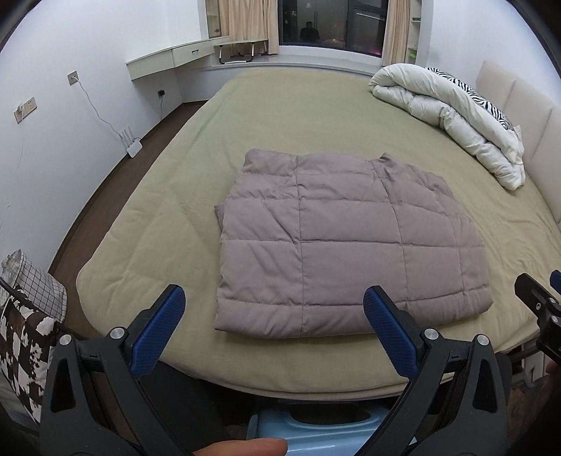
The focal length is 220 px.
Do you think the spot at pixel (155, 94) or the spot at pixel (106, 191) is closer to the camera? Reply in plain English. That would be the spot at pixel (106, 191).
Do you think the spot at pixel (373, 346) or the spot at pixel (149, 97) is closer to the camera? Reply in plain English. That would be the spot at pixel (373, 346).
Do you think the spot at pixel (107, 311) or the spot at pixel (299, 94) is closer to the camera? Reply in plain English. That would be the spot at pixel (107, 311).
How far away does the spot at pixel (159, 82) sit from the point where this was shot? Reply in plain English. 136.2 centimeters, roughly.
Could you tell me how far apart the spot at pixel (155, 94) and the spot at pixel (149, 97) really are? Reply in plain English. About 8.6 centimeters apart.
